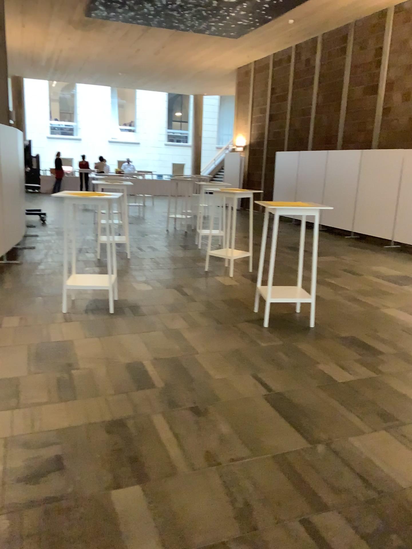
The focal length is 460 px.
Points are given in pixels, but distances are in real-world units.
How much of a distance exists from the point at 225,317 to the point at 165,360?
1178mm

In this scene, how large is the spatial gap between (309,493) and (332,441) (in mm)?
491

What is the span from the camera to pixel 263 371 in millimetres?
3479

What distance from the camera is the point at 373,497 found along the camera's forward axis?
2.18 metres

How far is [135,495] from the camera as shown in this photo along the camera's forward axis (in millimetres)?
2146

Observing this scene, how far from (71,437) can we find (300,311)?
2.95 metres

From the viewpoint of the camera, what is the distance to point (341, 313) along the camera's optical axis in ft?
16.1

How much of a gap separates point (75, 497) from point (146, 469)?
368 mm

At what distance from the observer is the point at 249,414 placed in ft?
9.41

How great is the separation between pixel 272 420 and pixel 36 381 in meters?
1.64

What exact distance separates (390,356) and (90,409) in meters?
2.50

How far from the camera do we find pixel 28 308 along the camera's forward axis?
466 centimetres

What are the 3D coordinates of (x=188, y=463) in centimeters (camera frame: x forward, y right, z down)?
(238, -9, 99)

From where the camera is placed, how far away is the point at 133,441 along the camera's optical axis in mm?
2547

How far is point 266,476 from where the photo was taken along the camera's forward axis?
2.30 meters

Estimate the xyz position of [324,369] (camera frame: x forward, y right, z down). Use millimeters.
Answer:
(3574, 916, 751)

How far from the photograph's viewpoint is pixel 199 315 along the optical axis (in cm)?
465

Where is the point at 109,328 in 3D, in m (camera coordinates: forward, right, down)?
(4.22, -0.90, 0.51)
